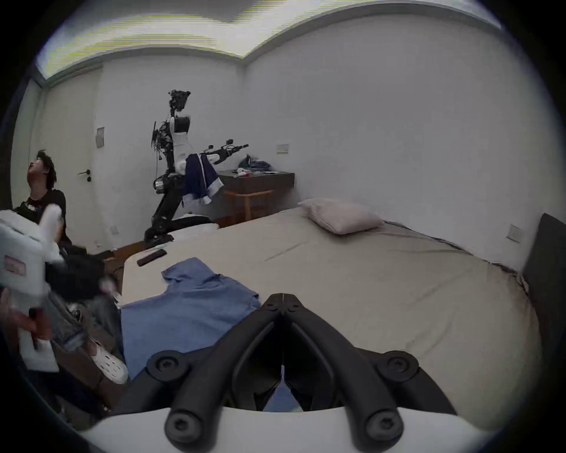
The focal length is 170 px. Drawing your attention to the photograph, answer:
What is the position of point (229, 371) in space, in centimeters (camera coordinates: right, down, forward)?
(-1.9, 5.2, 4.3)

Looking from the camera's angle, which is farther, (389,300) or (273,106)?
(273,106)

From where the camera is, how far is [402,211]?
99.6 centimetres

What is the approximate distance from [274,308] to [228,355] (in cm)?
4.3

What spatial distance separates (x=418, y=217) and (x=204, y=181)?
1503 mm

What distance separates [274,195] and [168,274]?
1.152 meters

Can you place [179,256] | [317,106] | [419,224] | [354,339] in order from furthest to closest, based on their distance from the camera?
[317,106]
[419,224]
[179,256]
[354,339]

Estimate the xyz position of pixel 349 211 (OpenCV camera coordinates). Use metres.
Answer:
(0.372, -0.086, 0.893)

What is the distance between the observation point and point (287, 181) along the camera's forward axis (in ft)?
5.209

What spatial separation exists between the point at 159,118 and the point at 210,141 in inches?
28.72

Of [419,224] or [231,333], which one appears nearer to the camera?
[231,333]

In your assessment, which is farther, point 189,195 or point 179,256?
point 189,195

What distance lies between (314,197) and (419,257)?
41.53 inches

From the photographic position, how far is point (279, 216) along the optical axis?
114.3 centimetres

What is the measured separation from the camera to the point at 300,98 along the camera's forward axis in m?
1.289

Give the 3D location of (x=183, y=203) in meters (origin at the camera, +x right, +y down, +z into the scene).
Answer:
(-0.735, -0.170, 1.096)

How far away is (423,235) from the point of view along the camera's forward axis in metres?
0.893

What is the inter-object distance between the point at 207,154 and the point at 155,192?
1015 mm

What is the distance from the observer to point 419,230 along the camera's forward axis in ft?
3.047

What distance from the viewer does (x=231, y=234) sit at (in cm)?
87.3

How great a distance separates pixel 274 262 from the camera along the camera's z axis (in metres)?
0.650

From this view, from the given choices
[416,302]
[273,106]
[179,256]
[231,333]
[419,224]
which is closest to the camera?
[231,333]

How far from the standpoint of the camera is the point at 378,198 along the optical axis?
1.106m
